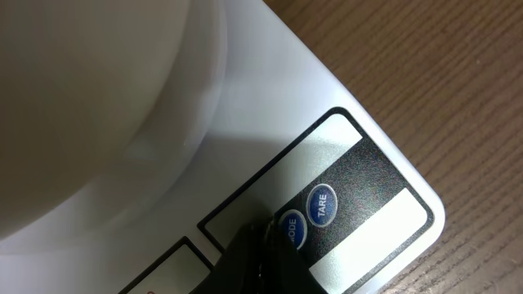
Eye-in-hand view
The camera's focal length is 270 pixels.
Q1. How far does the TARE button seen at (322, 200) extend at its longest? Measure in millimeters. Write numbers in words.
A1. fifteen millimetres

Q2. How far back from the lens is the TARE button seen at (322, 200)? Measure in millimeters. Write numbers in words.
A2. ninety-four millimetres

Q3. What's the TARE button seen at (322, 200)'s width? Measure in millimeters. Write numbers in words.
A3. eleven millimetres

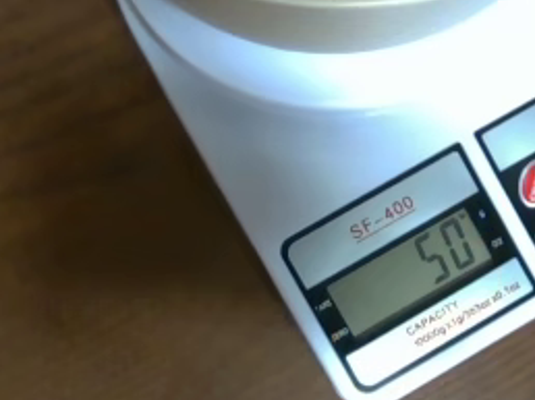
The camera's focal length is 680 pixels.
Q4. How far does the display extend at its longest? Measure in millimeters. Write numbers in words.
A4. fifty millimetres

Q5. How far back from the lens is the display? Measure in millimeters. Write numbers in words.
A5. two hundred fifteen millimetres

Q6. What's the display's width? Measure in millimeters. Write numbers in words.
A6. nineteen millimetres

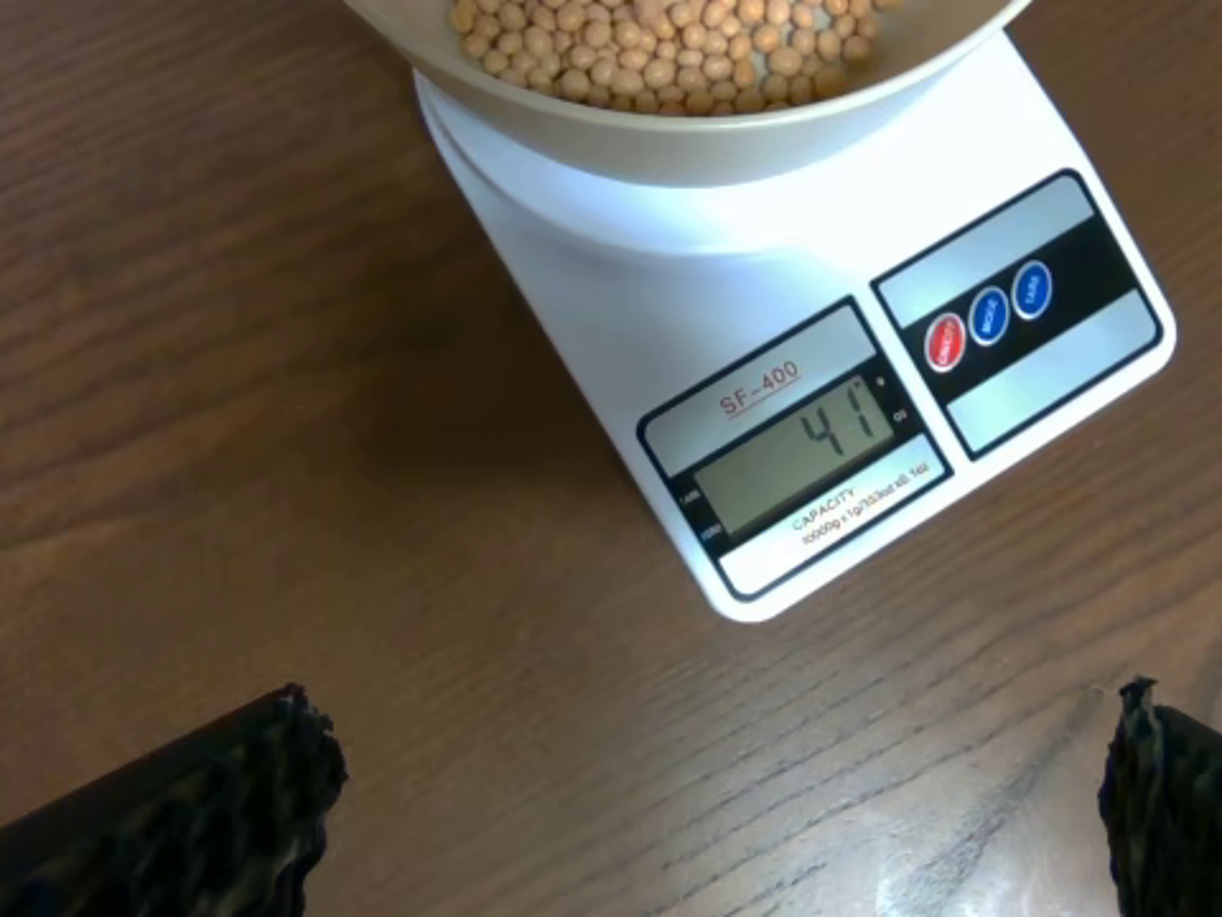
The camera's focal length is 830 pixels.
Q7. How far back from the lens is the scale? Measure in millimeters. Write numbers in words.
A7. two hundred seventeen millimetres

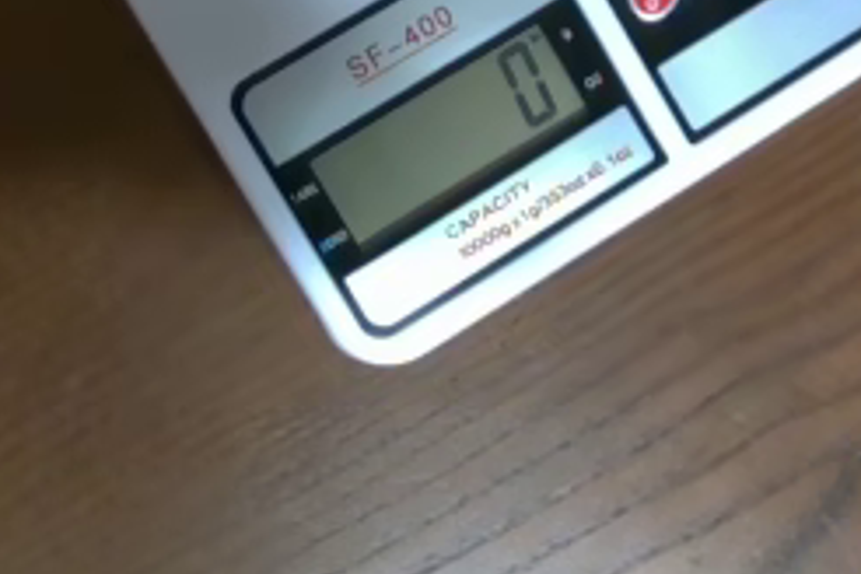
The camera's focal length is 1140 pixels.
Q8. How far back from the lens is the display? Measure in millimeters. Write numbers in words.
A8. two hundred seventeen millimetres

